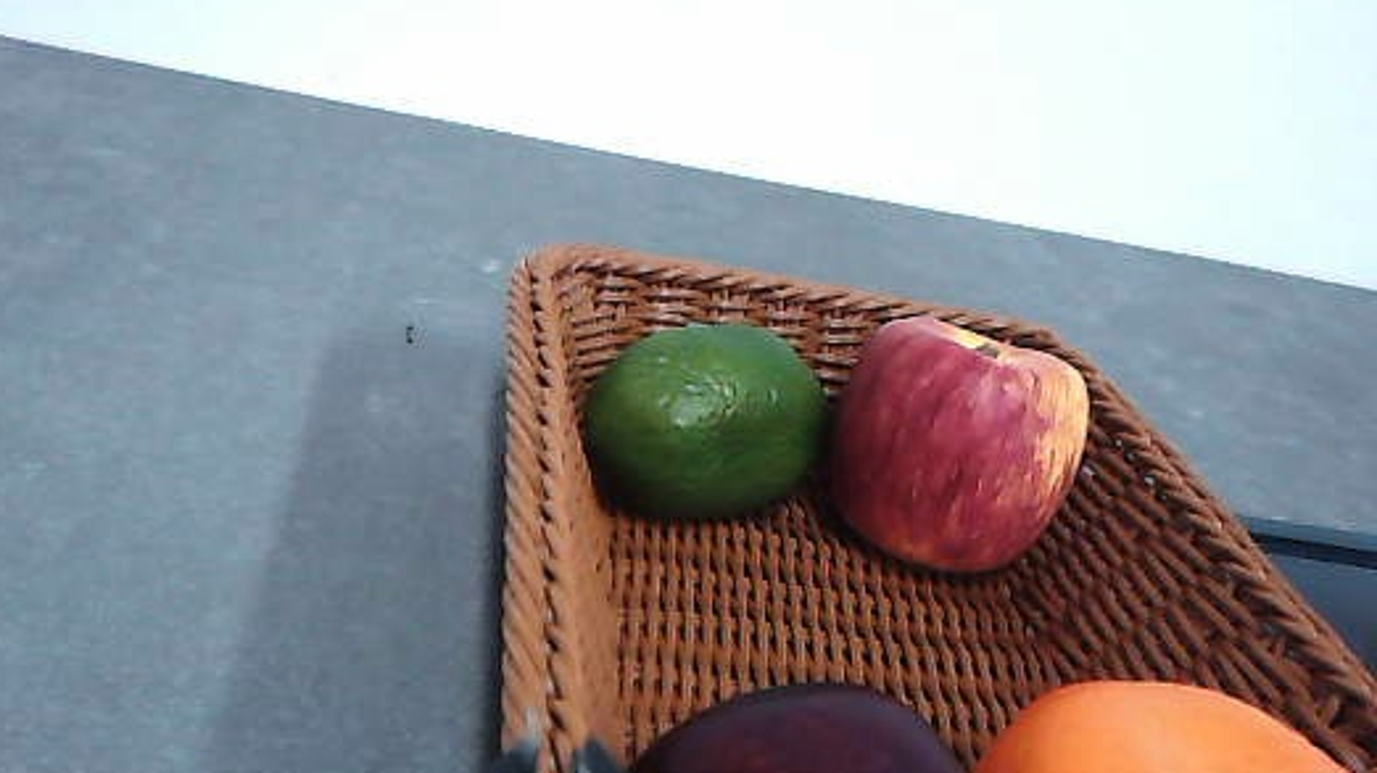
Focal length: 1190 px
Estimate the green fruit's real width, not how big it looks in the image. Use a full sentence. The green fruit is approximately 7.2 cm in width.
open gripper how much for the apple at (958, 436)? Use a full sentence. The physical width of the apple at (958, 436) comes out to 6.8 cm.
